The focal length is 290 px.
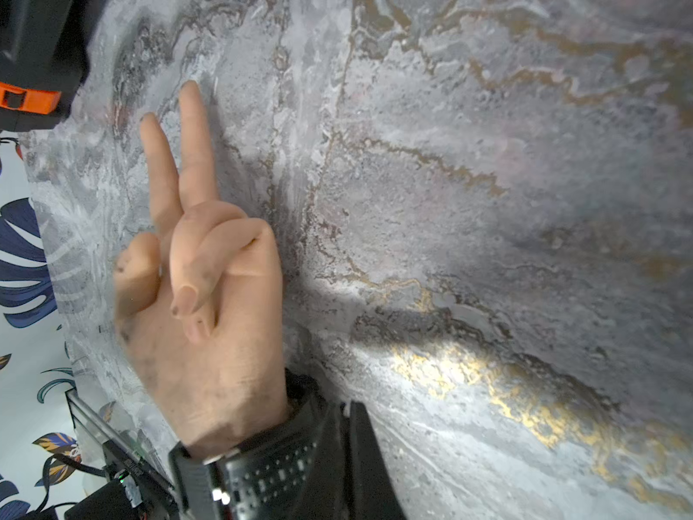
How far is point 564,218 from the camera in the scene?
0.091m

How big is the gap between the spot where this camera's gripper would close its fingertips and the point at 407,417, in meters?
0.050

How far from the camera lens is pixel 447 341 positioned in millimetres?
118

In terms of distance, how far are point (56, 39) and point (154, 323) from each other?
24.2 cm

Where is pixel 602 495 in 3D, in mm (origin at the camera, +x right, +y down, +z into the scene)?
(86, 73, 98)

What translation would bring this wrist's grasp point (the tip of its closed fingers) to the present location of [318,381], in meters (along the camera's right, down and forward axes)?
(-0.018, 0.014, 0.067)

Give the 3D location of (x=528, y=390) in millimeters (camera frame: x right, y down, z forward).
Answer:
(66, 44, 105)

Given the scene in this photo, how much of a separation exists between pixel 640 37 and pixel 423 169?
65mm

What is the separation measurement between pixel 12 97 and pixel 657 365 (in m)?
0.457

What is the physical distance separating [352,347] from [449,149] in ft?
0.311

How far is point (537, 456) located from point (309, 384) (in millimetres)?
103

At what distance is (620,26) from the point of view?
77mm

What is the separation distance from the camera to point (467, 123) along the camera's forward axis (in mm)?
101

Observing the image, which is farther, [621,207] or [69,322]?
[69,322]

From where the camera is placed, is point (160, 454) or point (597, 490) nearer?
point (597, 490)

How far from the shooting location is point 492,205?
101 millimetres

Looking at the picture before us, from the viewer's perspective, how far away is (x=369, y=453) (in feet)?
0.235

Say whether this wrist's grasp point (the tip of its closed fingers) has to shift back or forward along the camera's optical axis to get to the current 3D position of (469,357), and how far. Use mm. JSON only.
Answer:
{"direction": "forward", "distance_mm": 18}

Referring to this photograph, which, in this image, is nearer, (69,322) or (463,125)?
(463,125)

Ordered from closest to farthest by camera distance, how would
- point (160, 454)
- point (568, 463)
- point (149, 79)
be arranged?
point (568, 463) → point (149, 79) → point (160, 454)

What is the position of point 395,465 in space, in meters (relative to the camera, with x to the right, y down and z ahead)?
(0.024, 0.093, 0.143)

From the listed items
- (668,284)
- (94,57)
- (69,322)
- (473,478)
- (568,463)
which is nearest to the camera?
(668,284)

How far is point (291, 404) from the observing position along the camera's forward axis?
0.481 ft

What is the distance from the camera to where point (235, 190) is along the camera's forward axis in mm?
176

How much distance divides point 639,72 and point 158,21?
0.839ft

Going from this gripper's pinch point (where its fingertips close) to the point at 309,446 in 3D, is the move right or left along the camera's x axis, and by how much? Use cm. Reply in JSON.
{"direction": "left", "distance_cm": 1.8}

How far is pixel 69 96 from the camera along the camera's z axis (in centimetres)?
28.9
